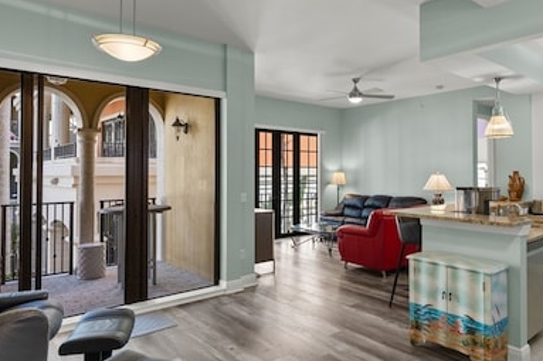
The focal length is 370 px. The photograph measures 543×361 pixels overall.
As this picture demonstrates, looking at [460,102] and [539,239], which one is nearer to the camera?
[539,239]

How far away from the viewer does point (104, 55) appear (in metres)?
3.85

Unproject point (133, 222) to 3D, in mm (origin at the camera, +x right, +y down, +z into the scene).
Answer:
(-1446, 451, 4135)

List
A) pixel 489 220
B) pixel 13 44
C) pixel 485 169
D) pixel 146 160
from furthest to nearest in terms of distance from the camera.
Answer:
pixel 485 169 → pixel 146 160 → pixel 13 44 → pixel 489 220

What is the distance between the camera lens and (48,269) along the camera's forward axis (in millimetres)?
4999

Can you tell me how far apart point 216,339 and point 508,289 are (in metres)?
2.42

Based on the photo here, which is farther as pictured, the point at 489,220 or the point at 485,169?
the point at 485,169

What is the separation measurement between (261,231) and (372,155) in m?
4.00

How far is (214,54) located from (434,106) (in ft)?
15.3

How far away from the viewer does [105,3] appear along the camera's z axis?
3502 millimetres

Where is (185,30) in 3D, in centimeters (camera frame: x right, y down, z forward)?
(-92, -163, 413)

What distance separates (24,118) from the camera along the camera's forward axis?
3576 mm

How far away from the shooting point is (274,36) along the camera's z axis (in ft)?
14.0

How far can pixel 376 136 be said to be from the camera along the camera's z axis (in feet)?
27.1

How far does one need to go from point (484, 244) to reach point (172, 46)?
3737 mm

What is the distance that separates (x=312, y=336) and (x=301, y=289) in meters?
1.34

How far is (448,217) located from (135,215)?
314 centimetres

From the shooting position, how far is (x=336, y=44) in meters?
4.48

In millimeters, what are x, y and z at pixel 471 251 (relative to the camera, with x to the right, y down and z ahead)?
(1665, 587, 2984)

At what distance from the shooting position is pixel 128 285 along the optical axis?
13.4ft

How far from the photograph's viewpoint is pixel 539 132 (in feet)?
14.9

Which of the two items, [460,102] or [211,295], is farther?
[460,102]

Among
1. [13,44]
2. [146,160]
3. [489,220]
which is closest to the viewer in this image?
[489,220]
